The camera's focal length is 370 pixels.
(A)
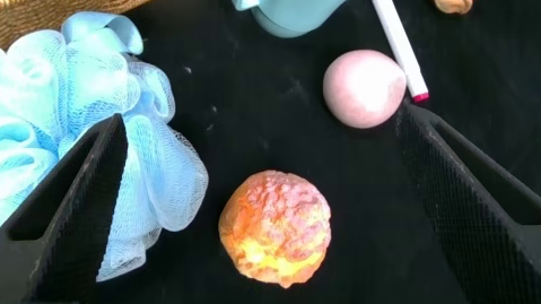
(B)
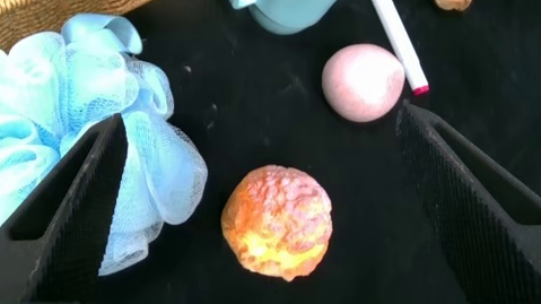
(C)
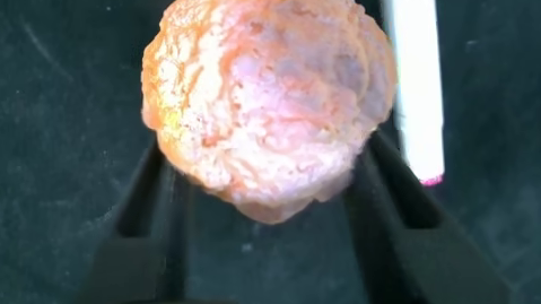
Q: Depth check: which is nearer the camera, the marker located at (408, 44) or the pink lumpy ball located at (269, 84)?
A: the pink lumpy ball
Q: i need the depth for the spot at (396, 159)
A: approx. 9.1 cm
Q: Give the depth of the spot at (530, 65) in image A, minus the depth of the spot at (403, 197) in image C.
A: 38.3 cm
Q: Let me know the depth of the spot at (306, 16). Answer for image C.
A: approx. 8.1 cm
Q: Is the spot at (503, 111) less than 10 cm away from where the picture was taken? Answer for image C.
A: no
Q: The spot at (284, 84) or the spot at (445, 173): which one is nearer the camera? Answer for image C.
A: the spot at (284, 84)
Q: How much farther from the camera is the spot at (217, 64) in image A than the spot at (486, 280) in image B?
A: 20.5 cm
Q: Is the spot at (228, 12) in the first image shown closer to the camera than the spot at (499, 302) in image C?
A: no
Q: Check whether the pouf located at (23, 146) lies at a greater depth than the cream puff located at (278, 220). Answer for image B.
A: no
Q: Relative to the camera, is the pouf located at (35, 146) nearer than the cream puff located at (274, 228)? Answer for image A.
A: yes
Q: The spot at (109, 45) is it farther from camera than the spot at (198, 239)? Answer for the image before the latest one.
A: no
